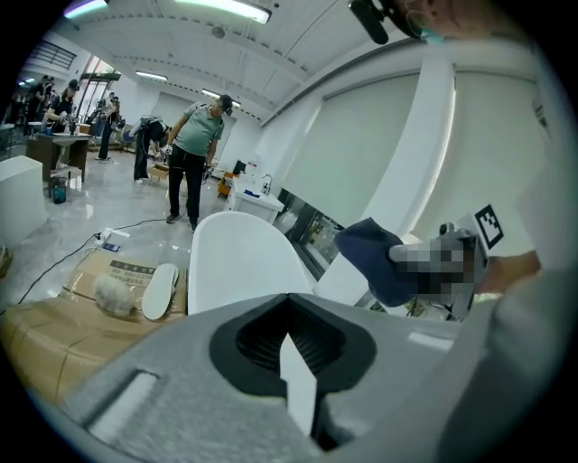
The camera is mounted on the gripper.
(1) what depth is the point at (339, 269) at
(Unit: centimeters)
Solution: Around 72.8 cm.
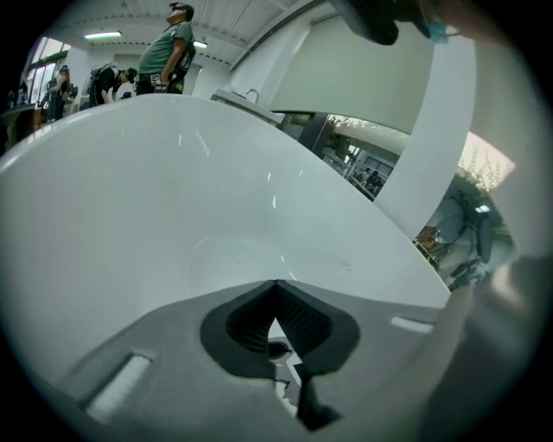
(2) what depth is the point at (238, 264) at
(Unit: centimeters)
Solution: Around 51.1 cm.
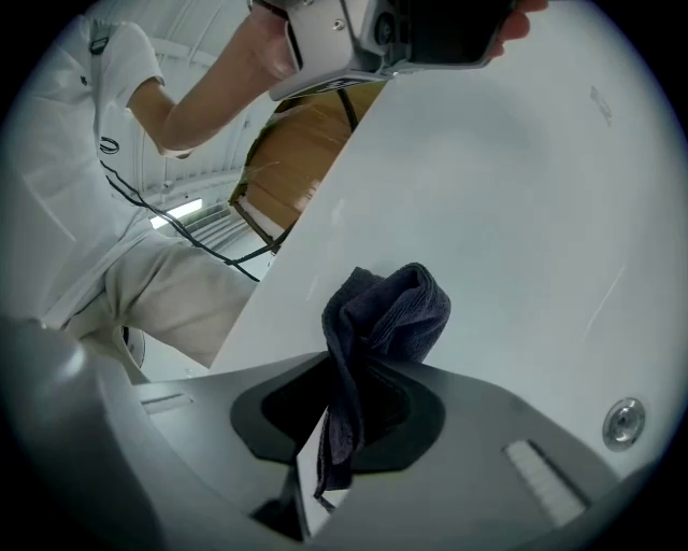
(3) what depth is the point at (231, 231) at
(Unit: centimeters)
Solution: Around 339.3 cm.
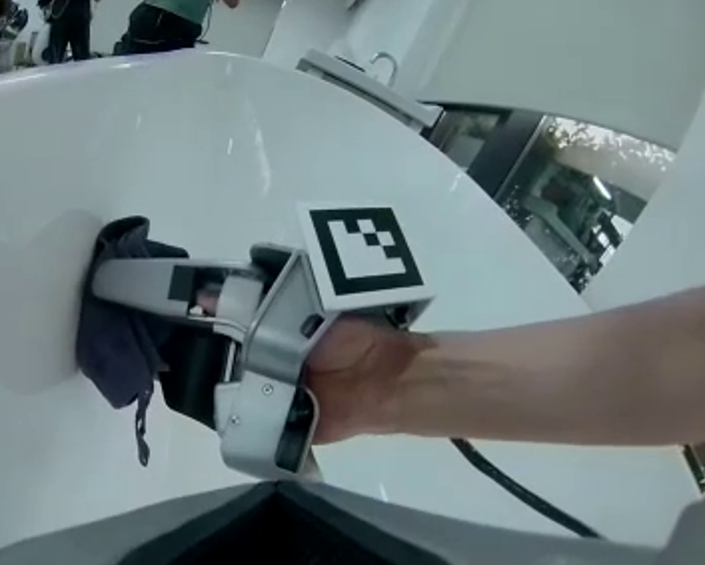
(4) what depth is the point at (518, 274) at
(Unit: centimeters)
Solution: Around 53.6 cm.
